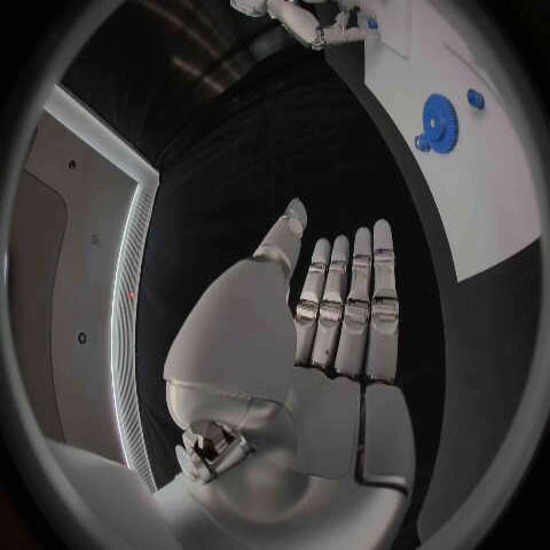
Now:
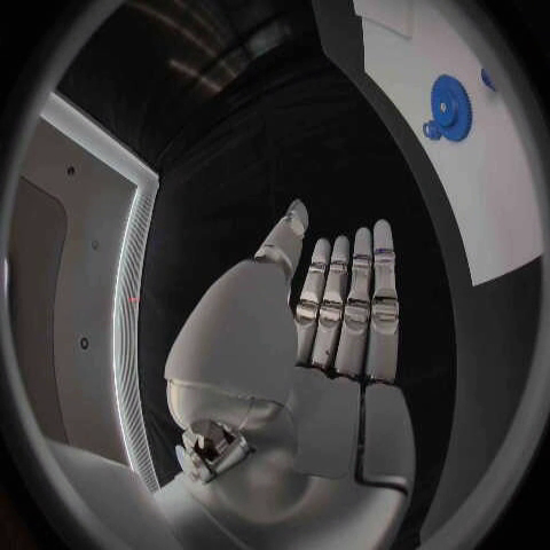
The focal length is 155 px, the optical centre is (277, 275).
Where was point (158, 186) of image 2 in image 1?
[158, 184]
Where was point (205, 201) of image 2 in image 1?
[206, 200]
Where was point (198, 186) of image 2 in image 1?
[199, 185]
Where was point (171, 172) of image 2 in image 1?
[171, 171]
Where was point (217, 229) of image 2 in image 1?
[217, 228]
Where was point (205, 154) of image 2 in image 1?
[206, 154]
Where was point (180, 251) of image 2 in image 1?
[180, 249]
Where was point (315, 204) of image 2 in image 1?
[315, 204]
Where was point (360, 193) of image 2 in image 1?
[357, 195]
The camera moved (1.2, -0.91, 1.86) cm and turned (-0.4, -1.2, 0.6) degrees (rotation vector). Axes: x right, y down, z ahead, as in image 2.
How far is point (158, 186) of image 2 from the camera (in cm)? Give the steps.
Match in image 1: (158, 184)
Lens distortion: too large to triangulate
Depth ~ 125.5 cm
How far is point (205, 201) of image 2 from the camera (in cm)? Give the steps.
Match in image 1: (206, 200)
Lens distortion: too large to triangulate
Depth ~ 85.8 cm
